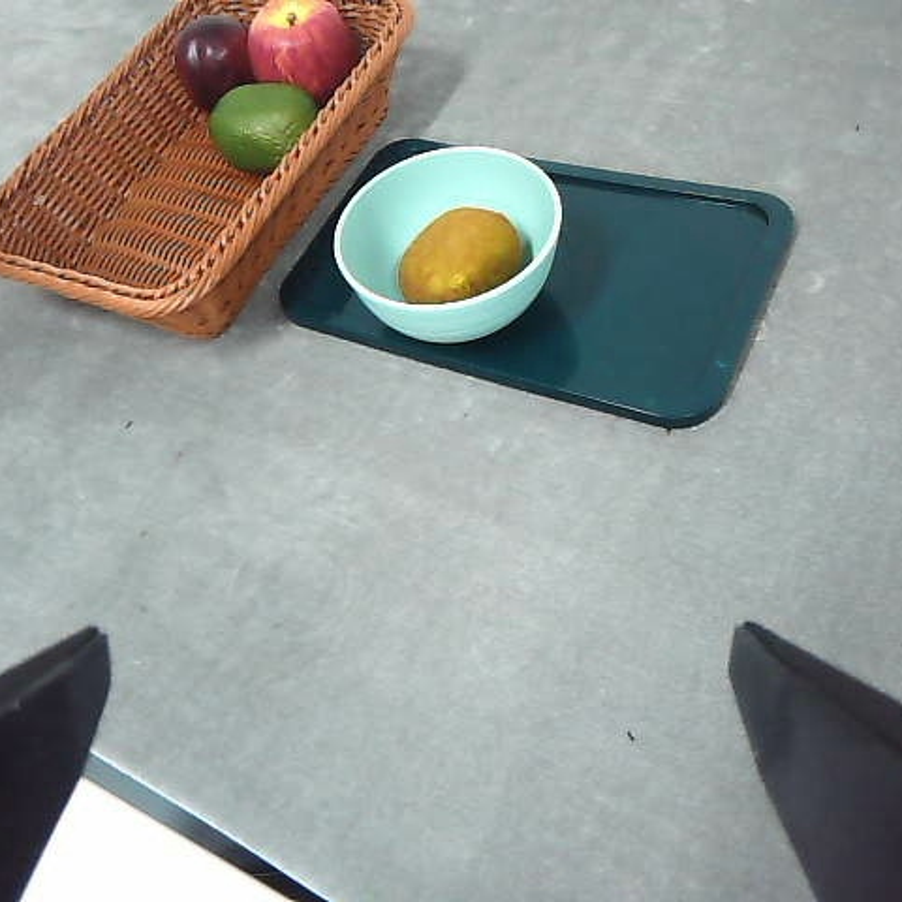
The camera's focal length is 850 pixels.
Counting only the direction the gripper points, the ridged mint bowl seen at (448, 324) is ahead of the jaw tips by 31.3 cm.
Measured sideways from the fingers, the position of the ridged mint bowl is 1.4 cm right.
